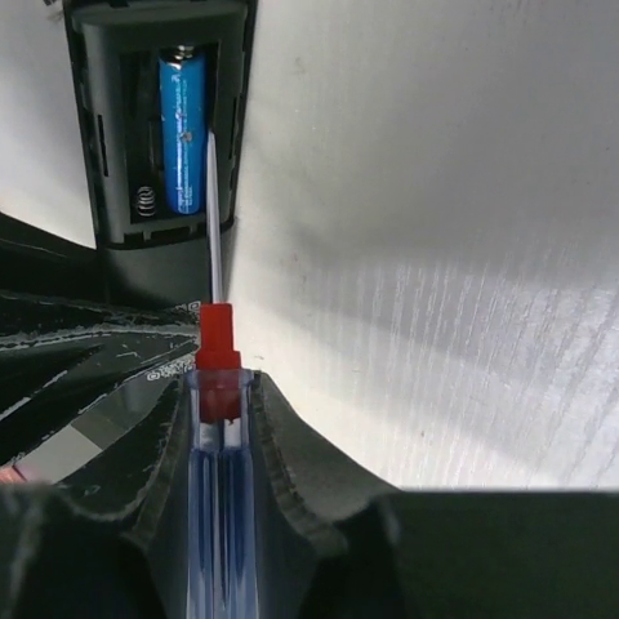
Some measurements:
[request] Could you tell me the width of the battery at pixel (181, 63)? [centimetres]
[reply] Probably around 1.0 centimetres.
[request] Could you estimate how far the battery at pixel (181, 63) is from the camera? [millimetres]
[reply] Around 118 millimetres.
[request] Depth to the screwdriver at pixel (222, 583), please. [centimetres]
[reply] The screwdriver at pixel (222, 583) sits about 11.7 centimetres away.
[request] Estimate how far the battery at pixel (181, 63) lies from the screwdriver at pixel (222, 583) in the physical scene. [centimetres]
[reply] Somewhere around 11.0 centimetres.
